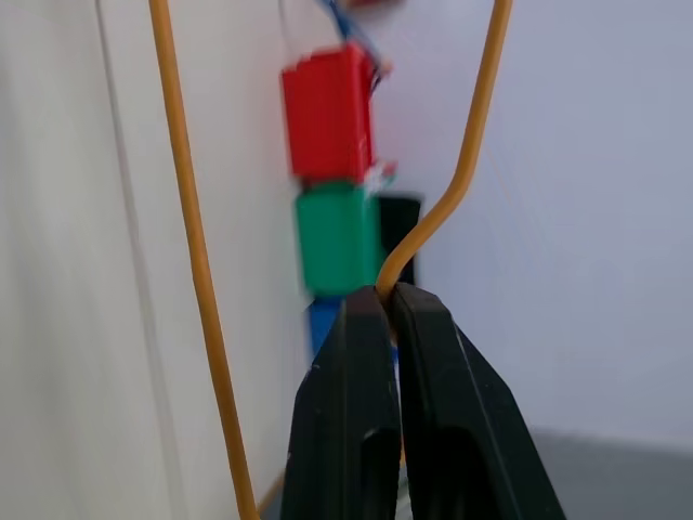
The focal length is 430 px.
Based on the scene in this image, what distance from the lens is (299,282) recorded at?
0.47m

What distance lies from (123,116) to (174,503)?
242mm

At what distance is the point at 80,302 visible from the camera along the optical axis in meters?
0.21

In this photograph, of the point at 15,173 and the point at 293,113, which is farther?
the point at 293,113

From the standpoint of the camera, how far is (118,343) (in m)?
0.23

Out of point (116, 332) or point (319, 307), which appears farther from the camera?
point (319, 307)

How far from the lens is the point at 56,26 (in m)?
0.19

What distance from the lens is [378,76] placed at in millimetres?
474

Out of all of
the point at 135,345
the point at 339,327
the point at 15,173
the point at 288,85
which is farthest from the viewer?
the point at 288,85

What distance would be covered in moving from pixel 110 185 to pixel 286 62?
0.26 meters

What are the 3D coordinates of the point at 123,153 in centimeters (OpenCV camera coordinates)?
(-12.0, -6.0, 23.3)

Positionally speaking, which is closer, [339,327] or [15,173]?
[339,327]

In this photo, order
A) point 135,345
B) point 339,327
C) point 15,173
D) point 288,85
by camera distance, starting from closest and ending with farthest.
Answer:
point 339,327
point 15,173
point 135,345
point 288,85

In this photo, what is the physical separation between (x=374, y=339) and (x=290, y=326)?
38.8 cm

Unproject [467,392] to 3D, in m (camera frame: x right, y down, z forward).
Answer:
(0.018, 0.019, 0.062)

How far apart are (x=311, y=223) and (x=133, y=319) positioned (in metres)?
0.24

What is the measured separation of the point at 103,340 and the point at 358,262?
0.27 meters

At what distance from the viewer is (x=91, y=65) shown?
212 mm

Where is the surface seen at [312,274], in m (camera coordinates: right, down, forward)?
(-0.033, 0.014, 0.469)

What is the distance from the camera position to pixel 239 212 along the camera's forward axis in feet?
1.15

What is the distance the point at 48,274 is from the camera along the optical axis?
19.3cm

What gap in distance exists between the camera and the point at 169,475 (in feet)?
0.89

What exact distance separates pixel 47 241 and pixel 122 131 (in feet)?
0.24
